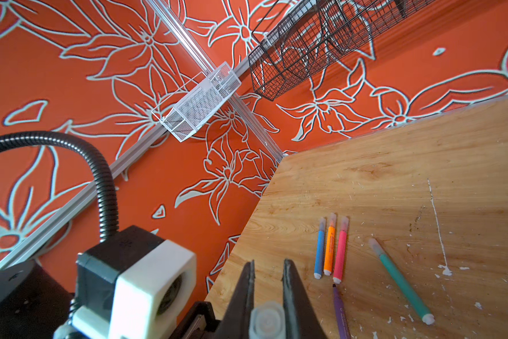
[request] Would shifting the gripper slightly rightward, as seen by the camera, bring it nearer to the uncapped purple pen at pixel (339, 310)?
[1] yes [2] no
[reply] 1
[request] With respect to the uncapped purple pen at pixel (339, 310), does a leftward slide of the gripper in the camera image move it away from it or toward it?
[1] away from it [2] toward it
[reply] 1
